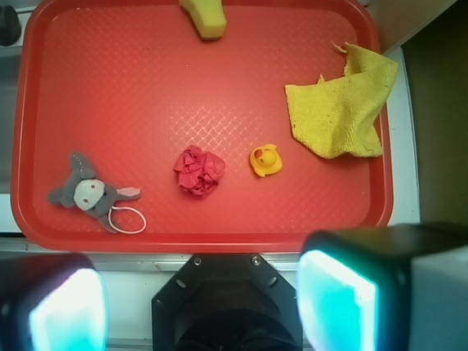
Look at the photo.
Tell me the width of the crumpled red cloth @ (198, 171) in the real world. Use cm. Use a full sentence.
A gripper closing on the crumpled red cloth @ (198, 171) needs an opening of about 4.8 cm.
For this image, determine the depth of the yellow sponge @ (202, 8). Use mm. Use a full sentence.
The camera is separated from the yellow sponge @ (202, 8) by 299 mm.
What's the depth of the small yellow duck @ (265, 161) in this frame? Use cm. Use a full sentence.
From the viewpoint of this photo, the small yellow duck @ (265, 161) is 29.0 cm away.
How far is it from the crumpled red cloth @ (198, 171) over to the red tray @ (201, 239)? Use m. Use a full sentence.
A straight line from the crumpled red cloth @ (198, 171) to the red tray @ (201, 239) would be 0.078 m long.
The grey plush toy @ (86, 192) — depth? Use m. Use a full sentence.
From the viewpoint of this photo, the grey plush toy @ (86, 192) is 0.281 m away.
